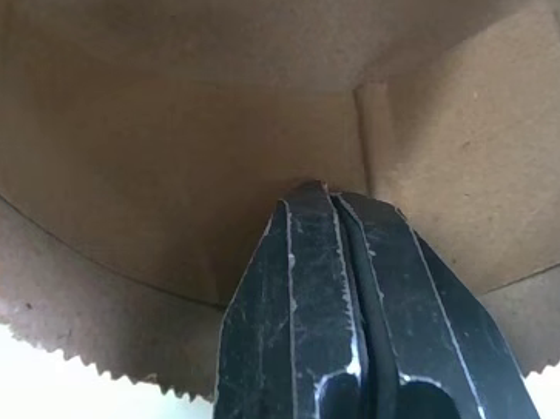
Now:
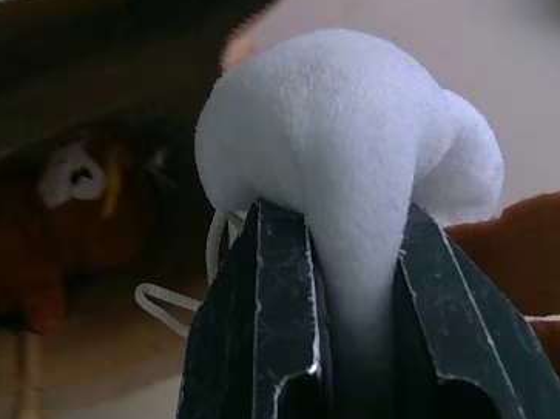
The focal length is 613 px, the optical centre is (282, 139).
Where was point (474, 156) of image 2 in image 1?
moved
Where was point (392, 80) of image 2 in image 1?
moved
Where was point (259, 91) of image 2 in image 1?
moved
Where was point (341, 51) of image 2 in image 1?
moved
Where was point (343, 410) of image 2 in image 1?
on the gripper
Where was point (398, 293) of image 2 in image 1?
on the gripper
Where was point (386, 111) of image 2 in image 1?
moved
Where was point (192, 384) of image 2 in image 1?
on the gripper
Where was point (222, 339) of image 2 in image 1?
on the gripper
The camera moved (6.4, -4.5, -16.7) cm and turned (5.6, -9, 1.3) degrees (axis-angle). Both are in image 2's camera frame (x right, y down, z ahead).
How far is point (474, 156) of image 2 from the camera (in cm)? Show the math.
Same point in image 1: it moved, so can't triangulate
Depth by eye ~ 10.4 cm
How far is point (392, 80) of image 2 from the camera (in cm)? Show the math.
Same point in image 1: it moved, so can't triangulate
Depth by eye ~ 8.6 cm
